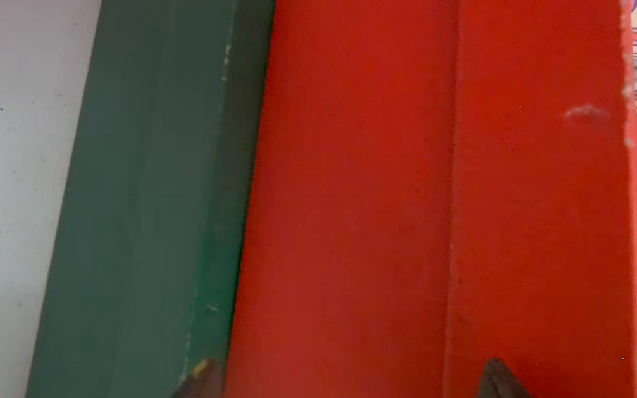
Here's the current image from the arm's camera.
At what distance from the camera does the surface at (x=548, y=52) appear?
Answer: Approximately 3.8 in.
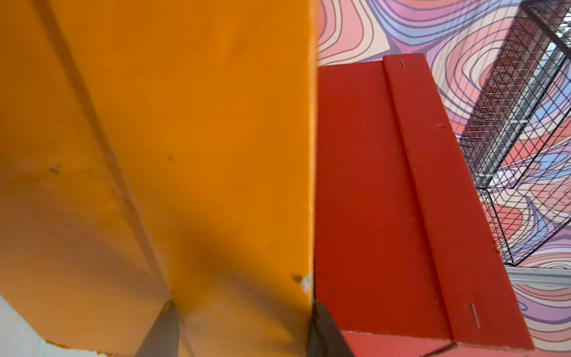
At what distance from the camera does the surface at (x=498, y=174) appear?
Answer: Approximately 25.9 in.
